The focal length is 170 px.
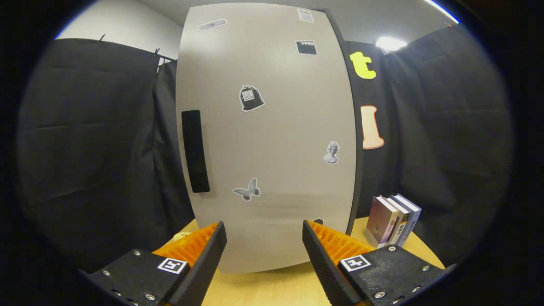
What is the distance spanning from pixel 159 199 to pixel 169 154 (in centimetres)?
34.2

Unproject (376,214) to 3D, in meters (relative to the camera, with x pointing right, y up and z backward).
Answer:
(0.385, -0.257, -0.502)

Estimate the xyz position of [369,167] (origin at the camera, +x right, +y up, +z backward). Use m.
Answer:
(0.573, -0.095, -0.882)

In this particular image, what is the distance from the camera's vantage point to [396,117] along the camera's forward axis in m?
0.829

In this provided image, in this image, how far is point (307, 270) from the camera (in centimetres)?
43.7

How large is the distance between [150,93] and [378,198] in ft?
4.810

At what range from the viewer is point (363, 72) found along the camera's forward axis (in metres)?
0.835

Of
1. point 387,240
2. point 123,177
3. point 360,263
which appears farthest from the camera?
point 123,177

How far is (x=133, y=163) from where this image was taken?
2.496 feet

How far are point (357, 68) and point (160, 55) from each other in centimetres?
151.1

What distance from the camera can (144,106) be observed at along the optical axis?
85.3cm

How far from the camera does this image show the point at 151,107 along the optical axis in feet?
3.005

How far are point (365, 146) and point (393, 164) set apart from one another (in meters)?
0.251

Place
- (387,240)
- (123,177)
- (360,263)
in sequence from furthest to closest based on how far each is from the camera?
(123,177)
(387,240)
(360,263)

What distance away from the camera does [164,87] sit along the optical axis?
931 mm

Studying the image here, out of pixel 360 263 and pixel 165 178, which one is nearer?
pixel 360 263

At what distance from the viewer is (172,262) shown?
0.063 metres

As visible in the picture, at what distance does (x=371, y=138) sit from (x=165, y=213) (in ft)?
4.527

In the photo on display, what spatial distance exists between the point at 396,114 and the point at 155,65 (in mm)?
1766

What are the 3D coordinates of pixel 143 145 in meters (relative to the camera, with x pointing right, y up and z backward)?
(-0.792, 0.054, -0.837)

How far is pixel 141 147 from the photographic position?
821 mm

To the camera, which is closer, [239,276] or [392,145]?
[239,276]

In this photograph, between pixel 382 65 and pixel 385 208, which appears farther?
pixel 382 65
